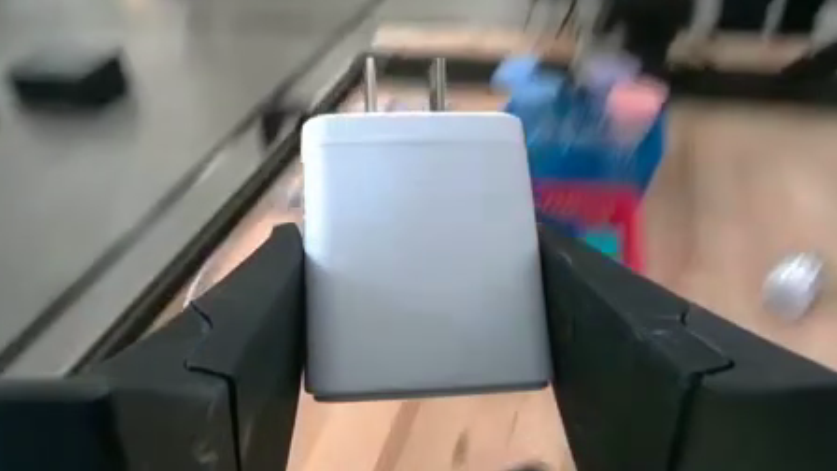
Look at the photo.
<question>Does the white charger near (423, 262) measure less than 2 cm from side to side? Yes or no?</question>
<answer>no</answer>
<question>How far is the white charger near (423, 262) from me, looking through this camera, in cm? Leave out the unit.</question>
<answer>9.1</answer>
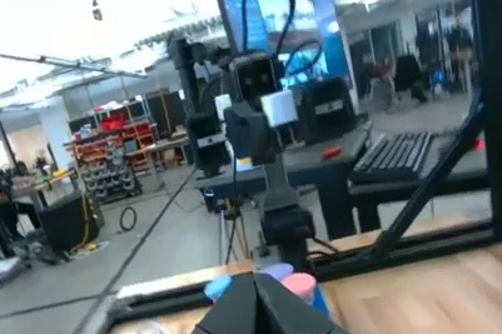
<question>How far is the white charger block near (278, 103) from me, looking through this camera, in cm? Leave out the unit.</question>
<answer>38.2</answer>
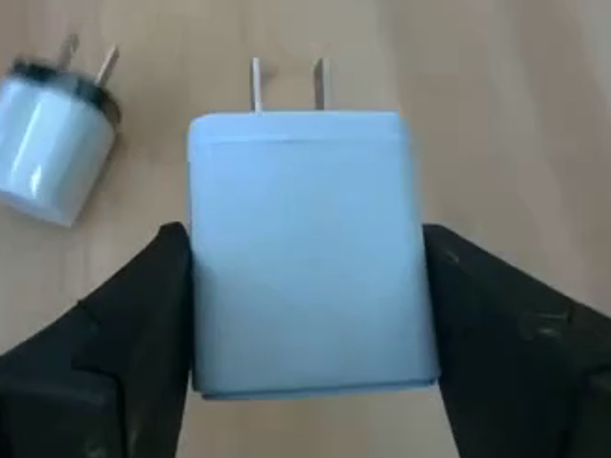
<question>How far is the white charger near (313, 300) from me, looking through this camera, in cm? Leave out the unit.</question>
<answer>8.8</answer>
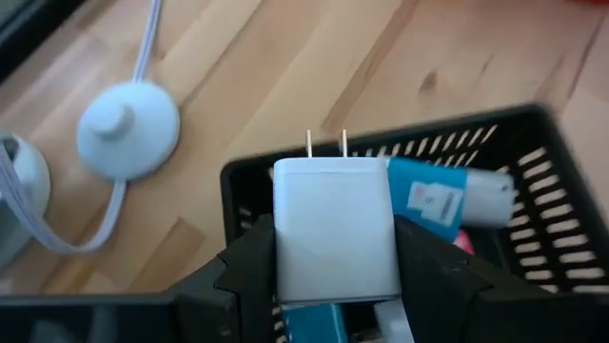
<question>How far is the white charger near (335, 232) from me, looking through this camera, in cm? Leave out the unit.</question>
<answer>9.1</answer>
